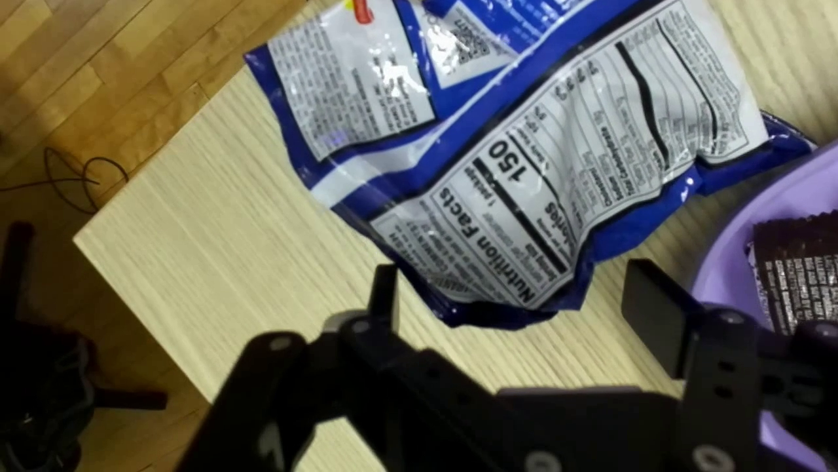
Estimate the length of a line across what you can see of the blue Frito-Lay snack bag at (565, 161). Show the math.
Actual span ≈ 14.7 cm
Edges: (315, 197), (792, 130)
Apparent span = √((792 − 315)² + (197 − 130)²) = 482 px
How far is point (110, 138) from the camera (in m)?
1.04
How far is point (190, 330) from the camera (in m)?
0.23
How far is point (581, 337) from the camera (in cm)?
20.0
